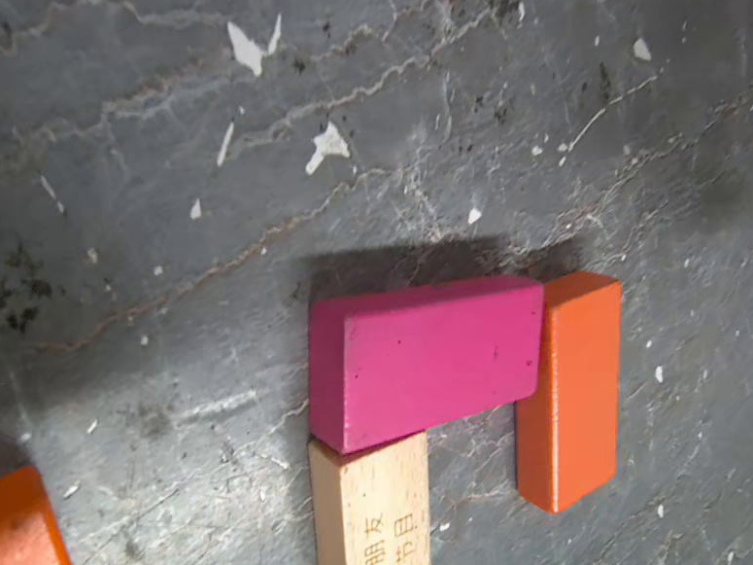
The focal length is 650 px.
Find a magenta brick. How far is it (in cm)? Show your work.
Location: (419, 354)
Edge pixels: (416, 287), (436, 425)
Apparent span = √((436 - 416)² + (425 - 287)²) = 139 px
Real span ≈ 3.1 cm
Distance from the camera = focal length × real span / apparent span = 650 × 3.1 / 139 = 14.5 cm
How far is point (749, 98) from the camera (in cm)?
22.8
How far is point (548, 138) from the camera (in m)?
0.171
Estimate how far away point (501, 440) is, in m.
0.183
